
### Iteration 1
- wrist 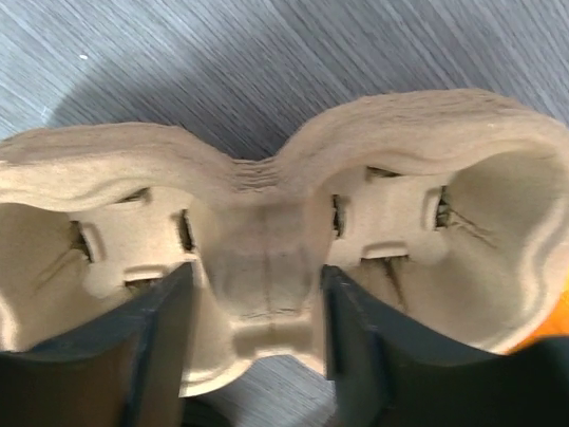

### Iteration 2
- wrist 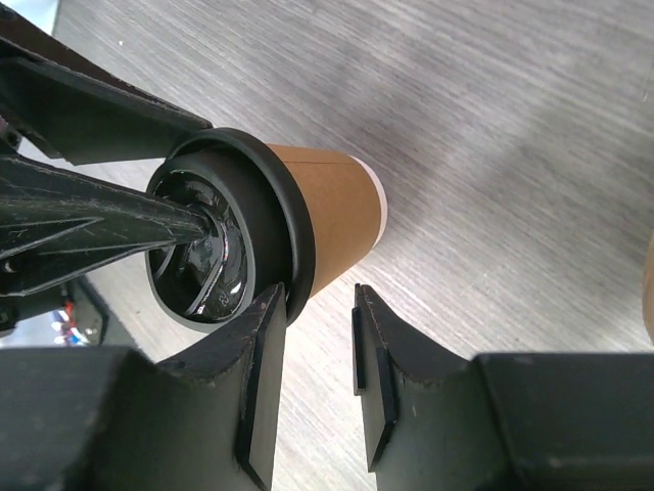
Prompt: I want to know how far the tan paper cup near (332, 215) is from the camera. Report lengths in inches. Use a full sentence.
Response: As far as I can tell, the tan paper cup near (332, 215) is 6 inches from the camera.

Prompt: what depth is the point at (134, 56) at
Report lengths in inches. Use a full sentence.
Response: The z-distance from the camera to the point at (134, 56) is 13 inches.

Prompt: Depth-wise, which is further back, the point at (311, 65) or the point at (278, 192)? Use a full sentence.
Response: In this photo, of the point at (311, 65) and the point at (278, 192), the more distant one is the point at (311, 65).

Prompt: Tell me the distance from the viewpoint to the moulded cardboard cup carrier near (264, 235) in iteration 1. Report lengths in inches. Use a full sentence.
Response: Measured from the camera, the moulded cardboard cup carrier near (264, 235) in iteration 1 is 5 inches away.

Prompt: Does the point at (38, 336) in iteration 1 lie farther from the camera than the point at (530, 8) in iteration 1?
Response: Nope

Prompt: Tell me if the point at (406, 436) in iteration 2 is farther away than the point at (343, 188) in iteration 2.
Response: Nope

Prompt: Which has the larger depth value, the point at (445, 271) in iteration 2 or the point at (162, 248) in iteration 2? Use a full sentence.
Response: Between the point at (445, 271) in iteration 2 and the point at (162, 248) in iteration 2, the more distant from the lens is the point at (445, 271) in iteration 2.

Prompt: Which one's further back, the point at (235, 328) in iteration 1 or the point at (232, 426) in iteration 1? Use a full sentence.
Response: Of the two, the point at (235, 328) in iteration 1 and the point at (232, 426) in iteration 1, the farther is the point at (232, 426) in iteration 1.

